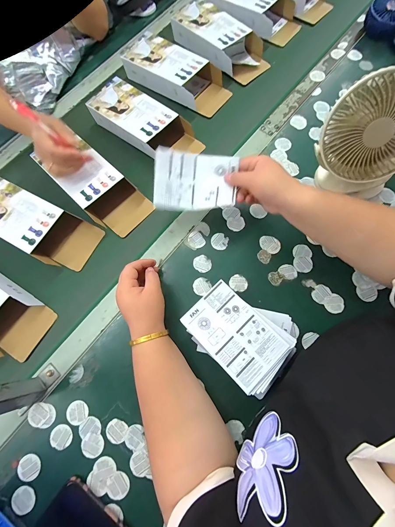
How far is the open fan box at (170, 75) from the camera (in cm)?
54.7
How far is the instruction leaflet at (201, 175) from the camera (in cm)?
40.1
